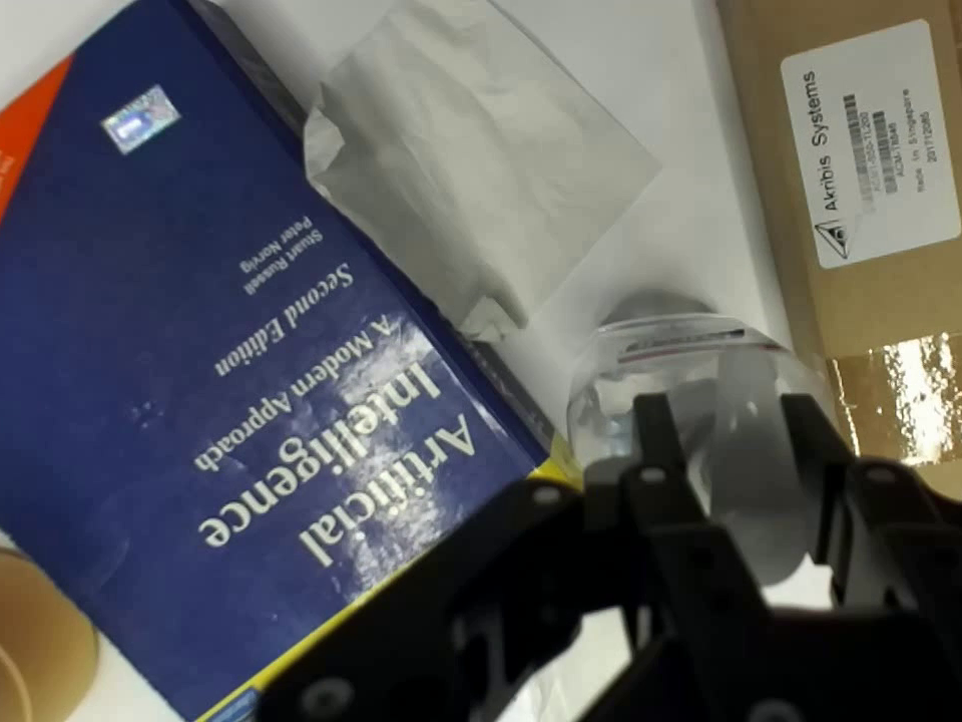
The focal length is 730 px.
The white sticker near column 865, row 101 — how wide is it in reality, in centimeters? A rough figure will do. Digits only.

5

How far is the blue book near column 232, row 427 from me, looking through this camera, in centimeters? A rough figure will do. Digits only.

28

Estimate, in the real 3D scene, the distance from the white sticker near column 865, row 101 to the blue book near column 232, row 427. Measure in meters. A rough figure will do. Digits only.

0.26

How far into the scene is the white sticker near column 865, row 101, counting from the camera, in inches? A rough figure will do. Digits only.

10

